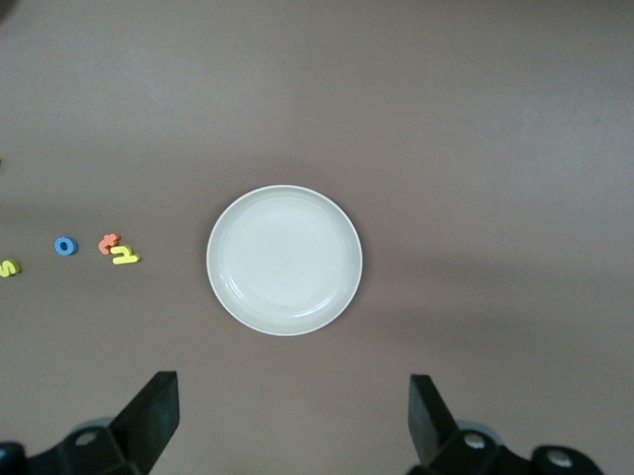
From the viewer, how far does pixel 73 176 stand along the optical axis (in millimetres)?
515

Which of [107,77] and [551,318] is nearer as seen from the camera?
[107,77]

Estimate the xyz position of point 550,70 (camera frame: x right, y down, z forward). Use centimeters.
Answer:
(28.6, -20.5, 47.5)

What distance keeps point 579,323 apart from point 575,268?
0.081 m

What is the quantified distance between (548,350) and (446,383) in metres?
0.149

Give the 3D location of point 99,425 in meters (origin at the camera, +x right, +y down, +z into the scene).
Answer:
(-0.063, 0.054, 0.113)

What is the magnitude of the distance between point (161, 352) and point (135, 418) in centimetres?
48.5

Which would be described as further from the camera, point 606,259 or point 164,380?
point 606,259

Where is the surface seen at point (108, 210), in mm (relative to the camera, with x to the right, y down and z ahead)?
(-276, -36, 522)

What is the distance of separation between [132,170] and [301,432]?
43.8cm

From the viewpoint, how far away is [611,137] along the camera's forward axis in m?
0.487

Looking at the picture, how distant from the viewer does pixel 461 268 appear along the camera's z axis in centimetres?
52.4

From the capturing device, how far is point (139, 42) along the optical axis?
0.482m

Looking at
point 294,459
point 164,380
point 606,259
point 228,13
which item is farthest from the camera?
point 294,459

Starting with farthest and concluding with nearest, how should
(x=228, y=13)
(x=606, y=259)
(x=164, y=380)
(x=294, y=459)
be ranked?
1. (x=294, y=459)
2. (x=606, y=259)
3. (x=228, y=13)
4. (x=164, y=380)

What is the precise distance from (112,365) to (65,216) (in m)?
0.220

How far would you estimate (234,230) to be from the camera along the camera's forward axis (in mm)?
510

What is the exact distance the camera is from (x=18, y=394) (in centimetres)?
57.7

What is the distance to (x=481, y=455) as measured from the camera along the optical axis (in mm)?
98

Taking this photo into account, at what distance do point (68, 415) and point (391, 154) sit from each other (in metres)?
0.598

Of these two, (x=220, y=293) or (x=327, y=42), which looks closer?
(x=327, y=42)

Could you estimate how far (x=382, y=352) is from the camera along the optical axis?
54.9 centimetres

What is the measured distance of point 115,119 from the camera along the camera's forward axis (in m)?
0.500
